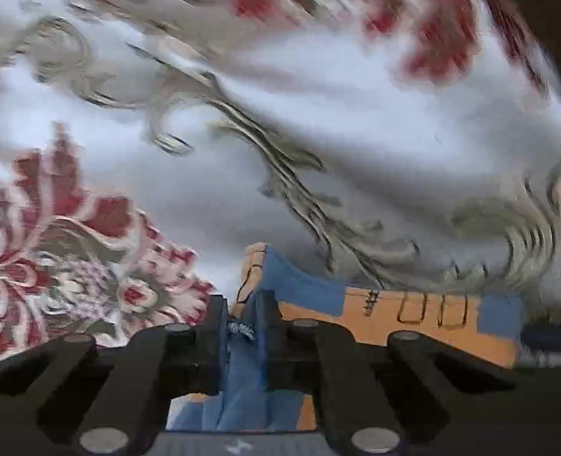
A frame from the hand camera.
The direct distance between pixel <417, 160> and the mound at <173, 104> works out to 10.2 centimeters.
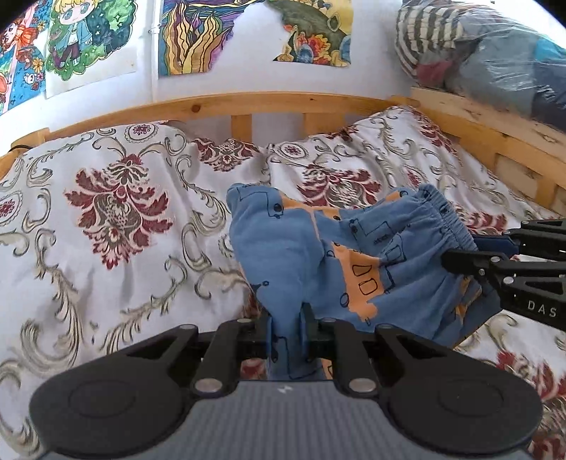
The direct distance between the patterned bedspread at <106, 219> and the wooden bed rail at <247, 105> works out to 42.3 centimeters.
